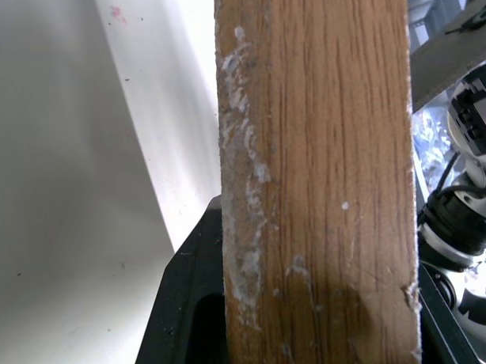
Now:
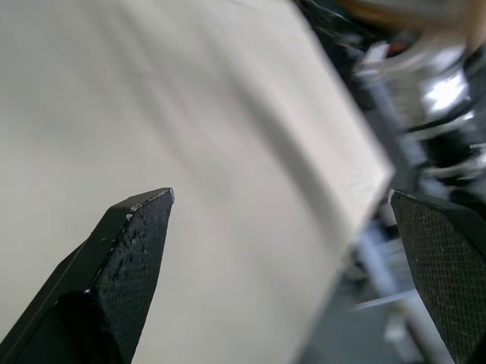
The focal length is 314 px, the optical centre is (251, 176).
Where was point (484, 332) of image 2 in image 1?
on the gripper
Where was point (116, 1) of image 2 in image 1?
out of view
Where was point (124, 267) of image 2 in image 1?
on the gripper
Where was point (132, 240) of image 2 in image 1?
on the gripper
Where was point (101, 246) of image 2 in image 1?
on the gripper
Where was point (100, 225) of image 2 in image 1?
on the gripper
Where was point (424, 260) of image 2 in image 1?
on the gripper
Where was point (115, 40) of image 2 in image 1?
out of view
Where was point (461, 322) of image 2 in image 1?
on the gripper
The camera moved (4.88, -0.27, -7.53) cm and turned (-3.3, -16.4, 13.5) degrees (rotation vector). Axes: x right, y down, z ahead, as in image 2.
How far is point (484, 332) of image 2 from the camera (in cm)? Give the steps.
Match in image 1: it moves with the camera, so can't triangulate
Estimated depth: about 6.0 cm
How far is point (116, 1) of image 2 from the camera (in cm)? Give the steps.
Match in image 1: out of view, so can't triangulate
Estimated depth: about 28.2 cm
